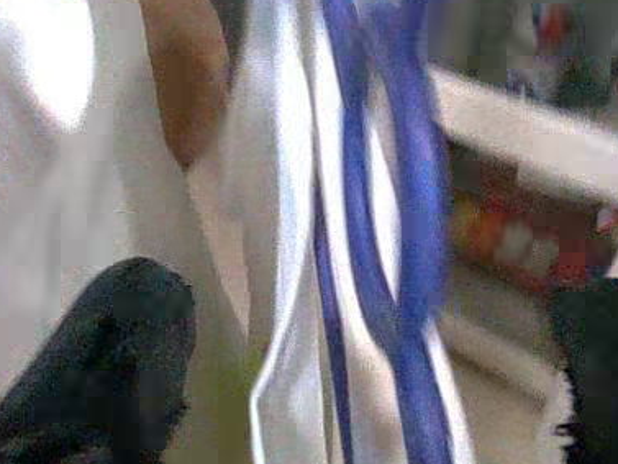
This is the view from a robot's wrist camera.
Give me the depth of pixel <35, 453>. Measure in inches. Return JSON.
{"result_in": 2.4}
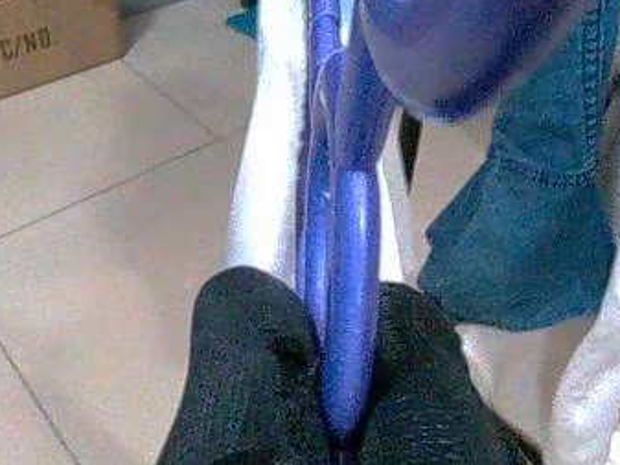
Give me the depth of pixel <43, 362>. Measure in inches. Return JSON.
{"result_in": 39.3}
